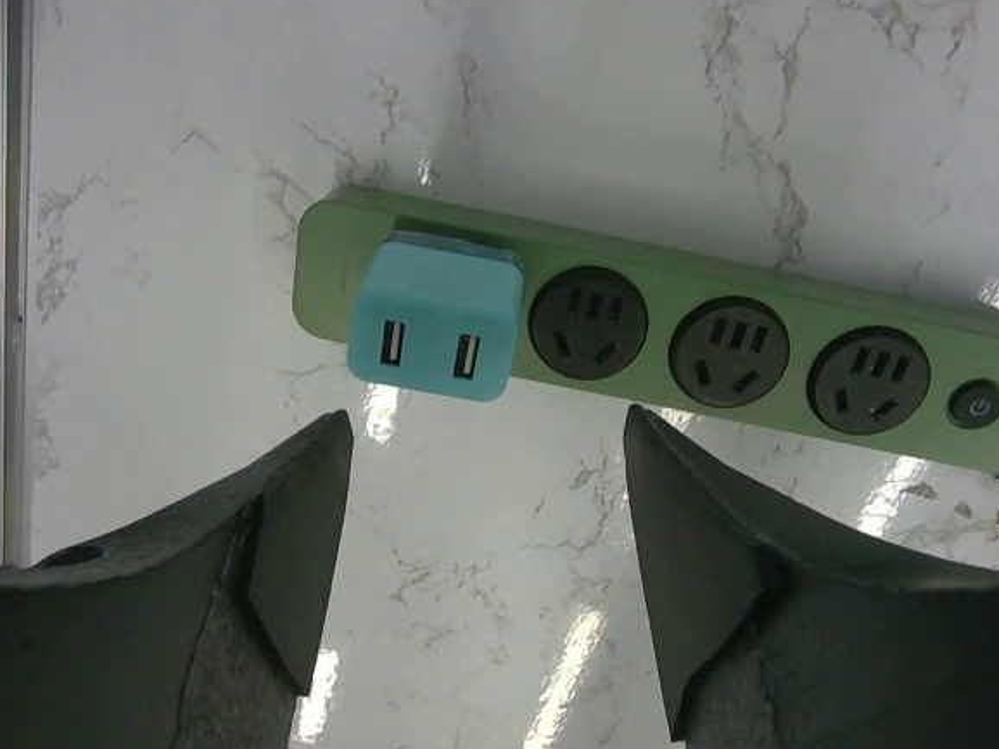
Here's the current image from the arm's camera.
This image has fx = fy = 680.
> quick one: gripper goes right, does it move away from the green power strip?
No
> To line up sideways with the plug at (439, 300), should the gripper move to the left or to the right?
left
